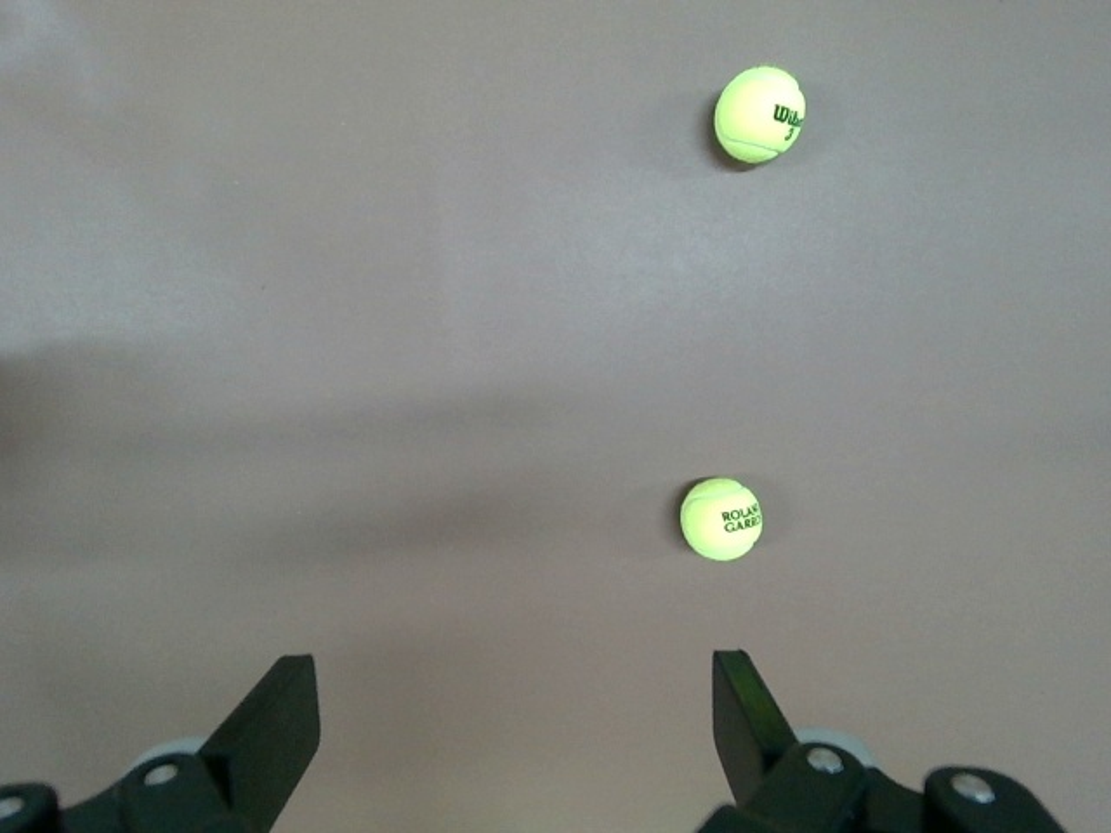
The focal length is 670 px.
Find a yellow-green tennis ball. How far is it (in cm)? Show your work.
Pixel: (761, 104)
Edges: (740, 75), (778, 153)
Apparent size = sqrt((778 - 740)**2 + (153 - 75)**2) = 87 px
Actual size ~ 6.3 cm
Depth = focal length * actual size / apparent size = 670 * 6.3 / 87 = 48.5 cm
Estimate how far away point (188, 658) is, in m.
0.631
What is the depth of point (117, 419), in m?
0.595
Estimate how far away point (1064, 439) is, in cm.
58.3
